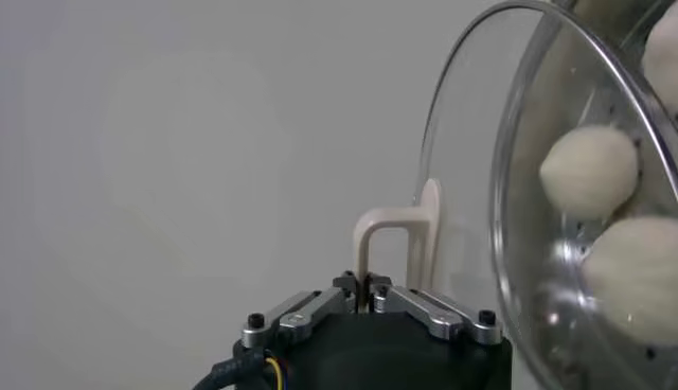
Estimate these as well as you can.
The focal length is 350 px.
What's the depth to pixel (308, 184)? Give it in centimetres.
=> 53 centimetres
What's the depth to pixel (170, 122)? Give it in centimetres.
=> 52 centimetres
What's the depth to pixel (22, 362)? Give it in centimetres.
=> 59 centimetres
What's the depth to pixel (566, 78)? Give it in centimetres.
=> 31 centimetres
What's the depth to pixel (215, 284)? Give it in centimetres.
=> 56 centimetres
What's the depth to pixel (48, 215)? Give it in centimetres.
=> 56 centimetres
